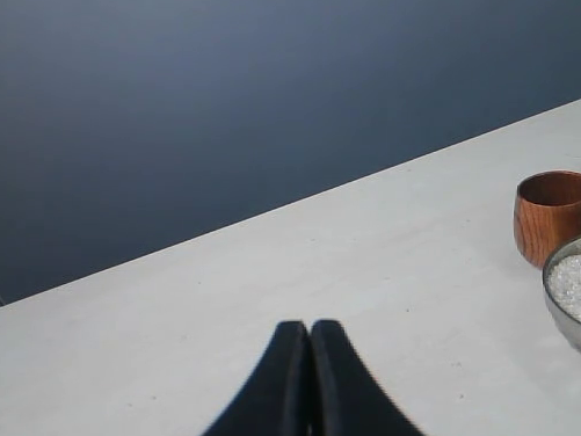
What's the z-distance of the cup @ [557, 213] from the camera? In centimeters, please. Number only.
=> 50.3
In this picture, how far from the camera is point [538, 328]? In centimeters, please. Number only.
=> 49.0
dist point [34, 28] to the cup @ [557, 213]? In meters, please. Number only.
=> 0.782
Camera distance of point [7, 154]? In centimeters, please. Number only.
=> 96.2
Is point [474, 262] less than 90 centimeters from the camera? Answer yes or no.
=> Yes.
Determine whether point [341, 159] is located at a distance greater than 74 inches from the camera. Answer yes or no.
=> No.
